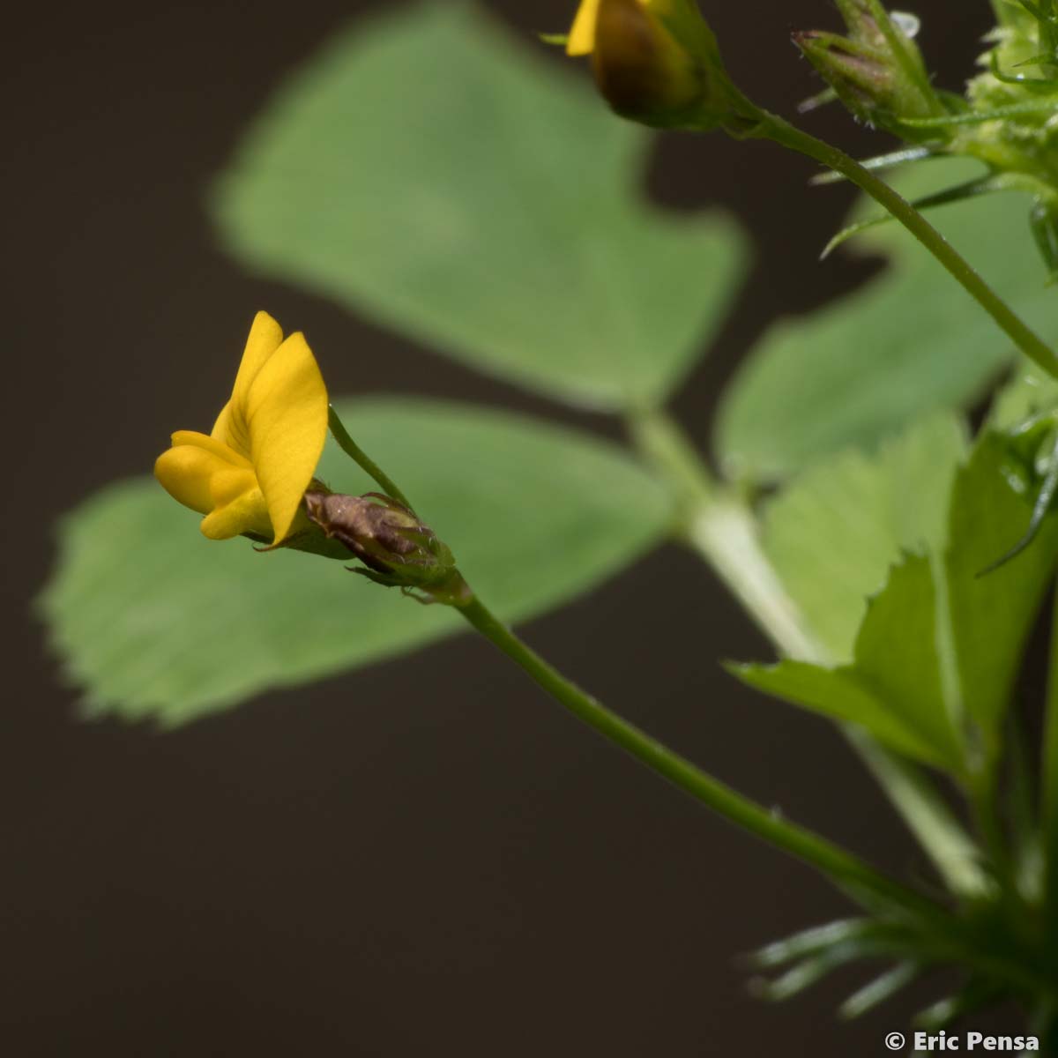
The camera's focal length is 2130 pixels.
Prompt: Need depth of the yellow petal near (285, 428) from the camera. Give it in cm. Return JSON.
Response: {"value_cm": 4.6}

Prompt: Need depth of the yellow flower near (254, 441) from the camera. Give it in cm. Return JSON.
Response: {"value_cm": 4.7}

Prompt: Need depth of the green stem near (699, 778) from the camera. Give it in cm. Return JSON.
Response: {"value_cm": 5.0}

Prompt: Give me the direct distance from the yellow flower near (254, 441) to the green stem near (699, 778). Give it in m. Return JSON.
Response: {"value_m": 0.013}

